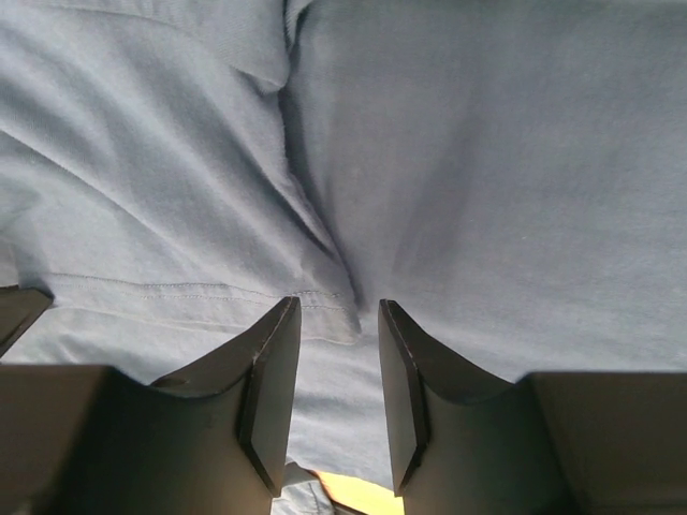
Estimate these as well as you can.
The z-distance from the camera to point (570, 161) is 116 mm.
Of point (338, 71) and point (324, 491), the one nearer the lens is point (338, 71).
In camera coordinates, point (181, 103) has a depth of 137 mm.
